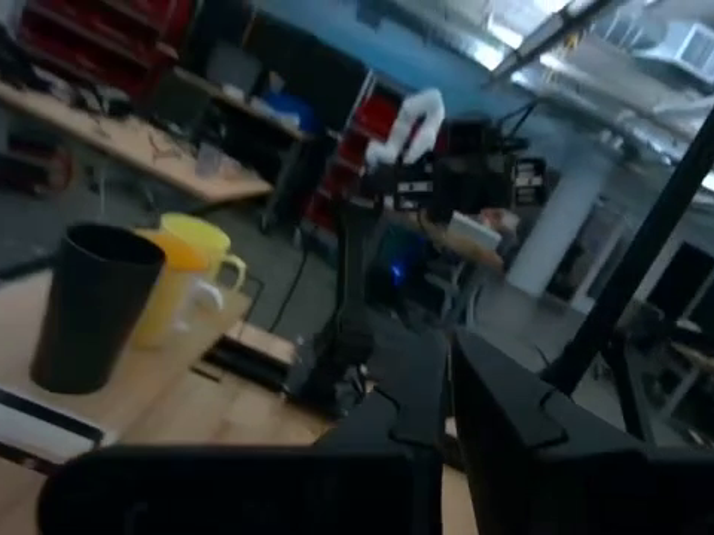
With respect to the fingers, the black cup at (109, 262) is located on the left.
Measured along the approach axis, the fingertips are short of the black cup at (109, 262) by nine inches.
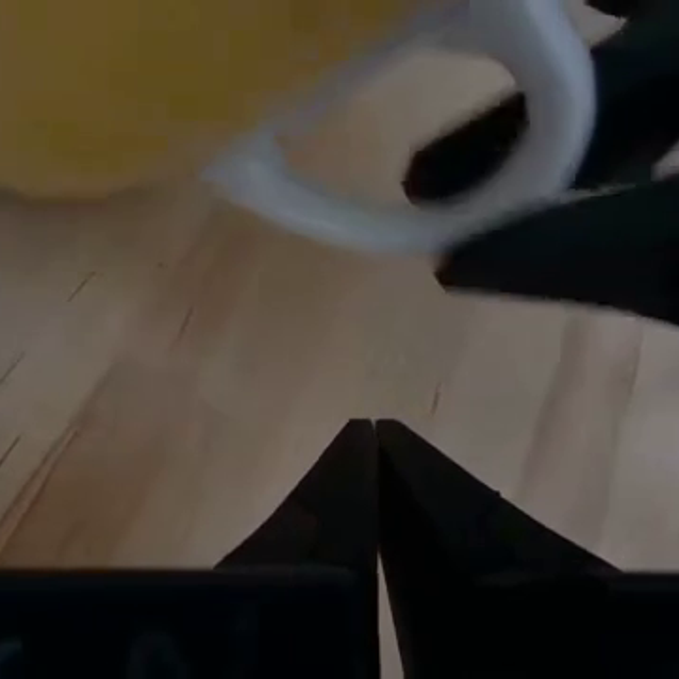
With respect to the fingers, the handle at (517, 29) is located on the right.
